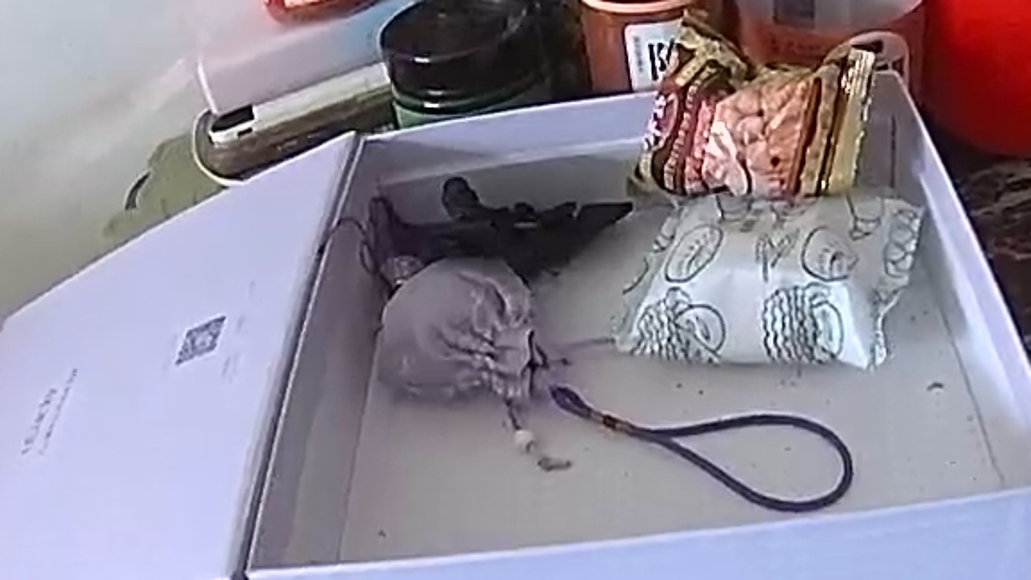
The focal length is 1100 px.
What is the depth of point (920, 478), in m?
0.351
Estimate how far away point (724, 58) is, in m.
0.394
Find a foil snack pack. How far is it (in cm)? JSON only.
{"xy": [763, 131], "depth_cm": 37.9}
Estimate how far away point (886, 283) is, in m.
0.374
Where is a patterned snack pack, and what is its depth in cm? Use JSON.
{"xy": [772, 301], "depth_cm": 36.6}
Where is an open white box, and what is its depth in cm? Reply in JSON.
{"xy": [682, 579], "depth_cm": 28.8}
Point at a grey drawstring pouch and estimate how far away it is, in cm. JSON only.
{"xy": [459, 328], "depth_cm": 37.9}
